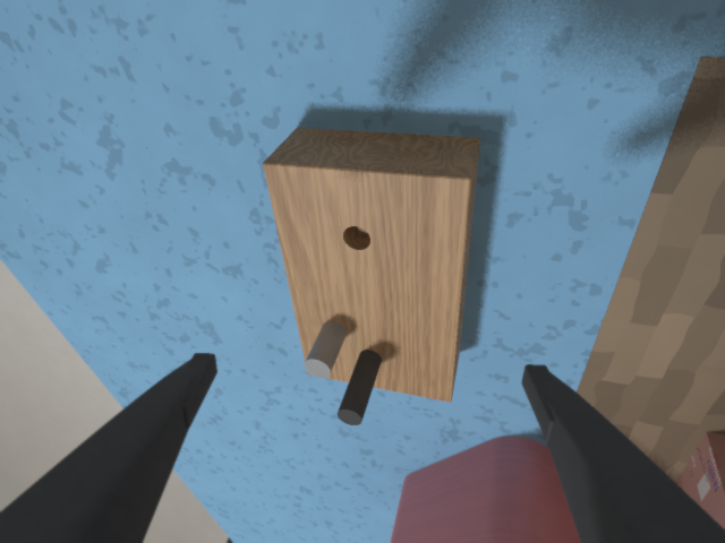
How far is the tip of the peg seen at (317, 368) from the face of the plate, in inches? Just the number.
1

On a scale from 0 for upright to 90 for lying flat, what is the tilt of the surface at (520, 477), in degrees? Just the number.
0

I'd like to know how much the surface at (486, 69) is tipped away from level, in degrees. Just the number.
0

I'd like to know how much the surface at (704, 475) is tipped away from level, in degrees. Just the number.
90

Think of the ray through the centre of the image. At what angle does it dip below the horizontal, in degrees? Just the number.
48

